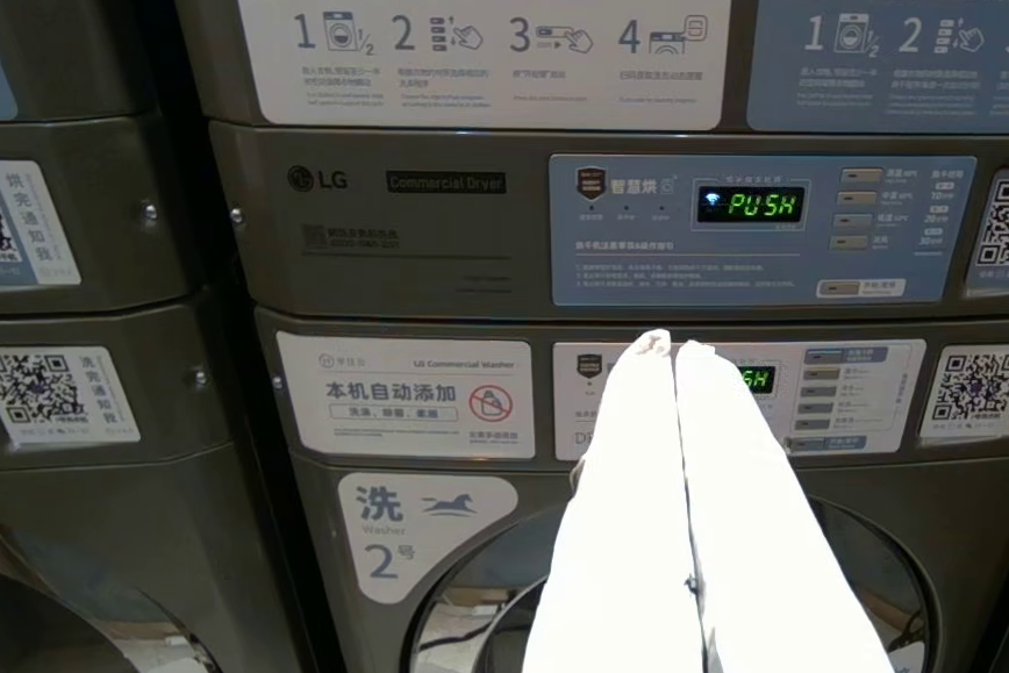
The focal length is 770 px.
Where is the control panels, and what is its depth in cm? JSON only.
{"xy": [764, 230], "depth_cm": 50.7}
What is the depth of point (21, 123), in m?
0.471
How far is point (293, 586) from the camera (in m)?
0.747
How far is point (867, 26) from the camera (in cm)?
44.4
